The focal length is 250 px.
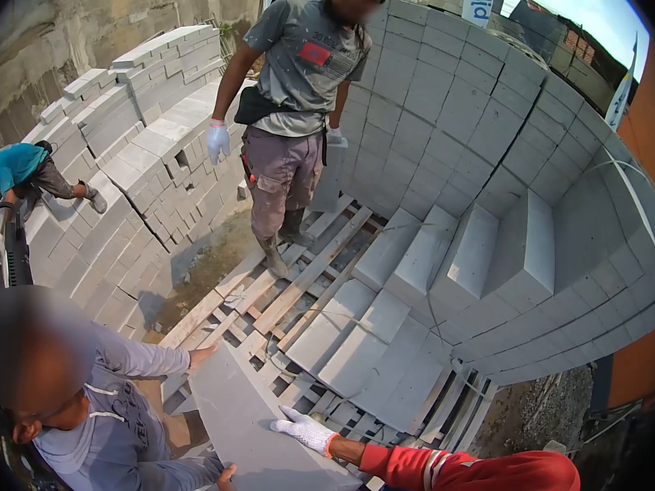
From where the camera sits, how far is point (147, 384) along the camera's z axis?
0.654 m

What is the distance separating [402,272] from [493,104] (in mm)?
977

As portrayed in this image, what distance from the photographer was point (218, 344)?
2.323ft

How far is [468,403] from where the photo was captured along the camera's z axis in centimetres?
122.3

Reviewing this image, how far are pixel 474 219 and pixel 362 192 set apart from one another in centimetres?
91.3

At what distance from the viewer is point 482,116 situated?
37.37 inches

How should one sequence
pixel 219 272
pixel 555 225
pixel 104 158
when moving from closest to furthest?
1. pixel 555 225
2. pixel 104 158
3. pixel 219 272

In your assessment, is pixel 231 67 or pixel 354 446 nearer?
pixel 354 446

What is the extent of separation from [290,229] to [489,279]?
1210mm

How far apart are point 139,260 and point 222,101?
6.400 ft

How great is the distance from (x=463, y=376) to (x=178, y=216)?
2.848 meters

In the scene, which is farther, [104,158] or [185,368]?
[104,158]

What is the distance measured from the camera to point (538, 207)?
3.093 ft

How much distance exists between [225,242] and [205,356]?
2.498 metres

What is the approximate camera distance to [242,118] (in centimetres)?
76.6

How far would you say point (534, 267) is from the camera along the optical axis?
70.3cm

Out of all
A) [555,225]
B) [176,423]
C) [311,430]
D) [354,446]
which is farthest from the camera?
[555,225]

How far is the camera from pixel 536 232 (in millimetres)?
817

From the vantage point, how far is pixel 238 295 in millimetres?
1457

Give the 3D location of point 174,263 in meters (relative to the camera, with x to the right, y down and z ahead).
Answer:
(-1.739, 0.228, 2.478)

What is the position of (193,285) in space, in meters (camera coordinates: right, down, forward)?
(-1.560, 0.479, 2.619)

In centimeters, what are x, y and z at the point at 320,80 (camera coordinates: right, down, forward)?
(-1.8, -57.9, 74.6)

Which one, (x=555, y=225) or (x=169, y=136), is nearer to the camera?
(x=555, y=225)
